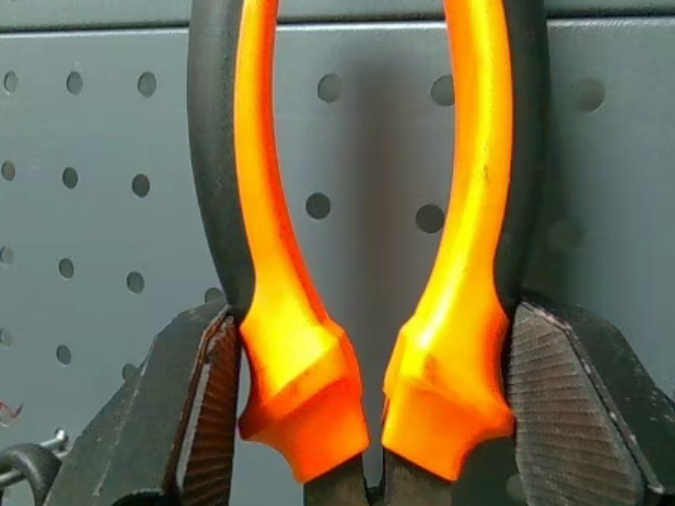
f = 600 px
1. Where in the image do you see the orange-and-black pliers, and how far from the camera (in cm)? Don't guess: give "skip" if it isn't shown.
<285, 317>, 8 centimetres
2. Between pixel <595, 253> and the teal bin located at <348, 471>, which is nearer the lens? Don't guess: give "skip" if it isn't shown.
skip
3. I want to know how far pixel <657, 423> is from the camera. In cm, please.
7 centimetres.
